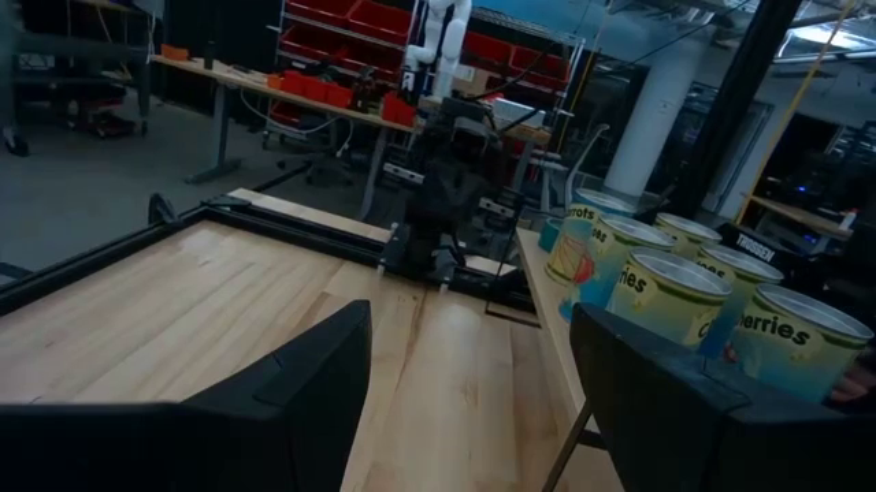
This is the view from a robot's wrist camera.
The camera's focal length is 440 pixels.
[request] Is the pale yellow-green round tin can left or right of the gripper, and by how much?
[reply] right 23.6 cm
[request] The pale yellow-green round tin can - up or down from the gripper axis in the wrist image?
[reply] down
